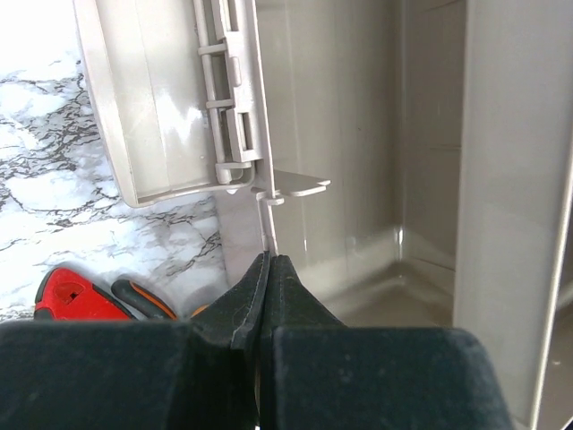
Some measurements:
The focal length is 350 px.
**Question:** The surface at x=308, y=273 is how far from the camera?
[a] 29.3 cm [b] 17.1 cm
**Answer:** [a]

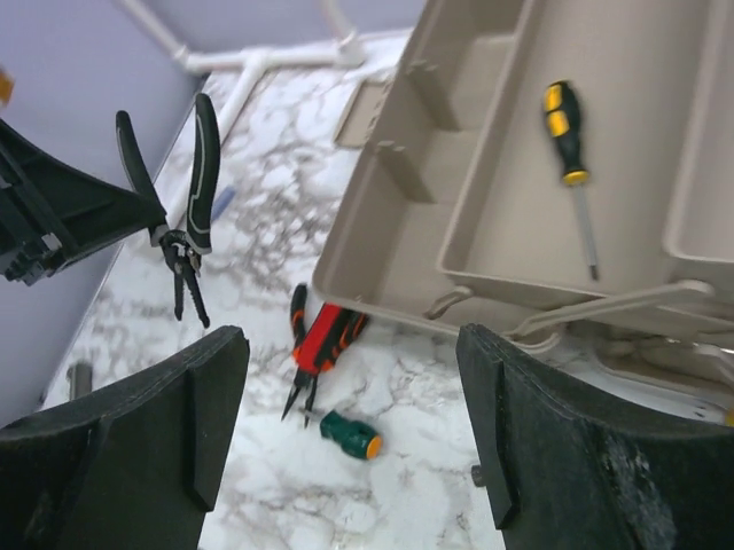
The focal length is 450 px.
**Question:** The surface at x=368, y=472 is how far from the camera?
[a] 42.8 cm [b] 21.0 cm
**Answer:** [a]

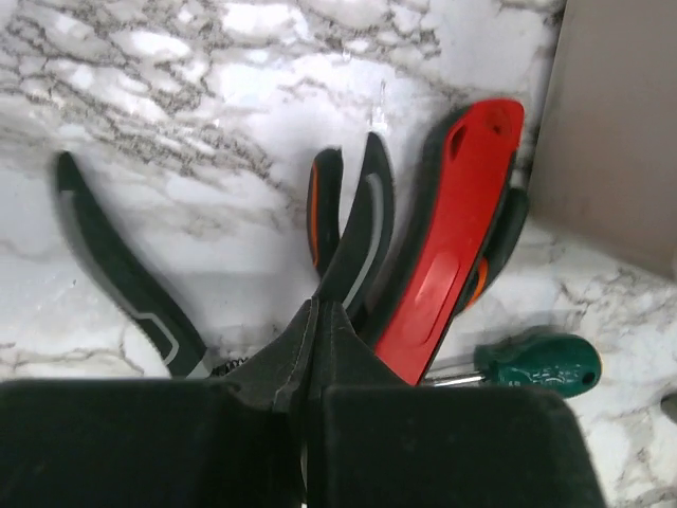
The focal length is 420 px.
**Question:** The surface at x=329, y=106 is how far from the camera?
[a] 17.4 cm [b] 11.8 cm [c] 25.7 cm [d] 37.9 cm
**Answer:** [a]

